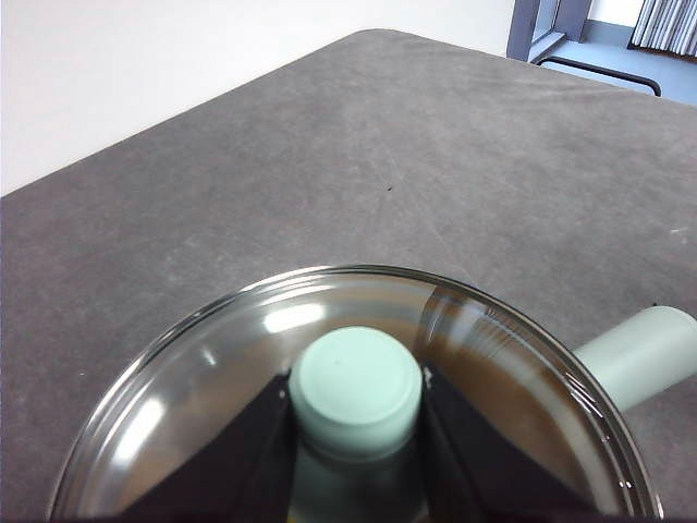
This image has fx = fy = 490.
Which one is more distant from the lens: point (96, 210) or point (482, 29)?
Point (482, 29) is deeper.

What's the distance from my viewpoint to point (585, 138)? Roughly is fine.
56 centimeters from the camera.

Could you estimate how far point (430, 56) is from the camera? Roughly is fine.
Roughly 73 centimeters from the viewpoint.

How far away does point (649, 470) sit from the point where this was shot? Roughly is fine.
Point (649, 470) sits about 29 centimeters away.

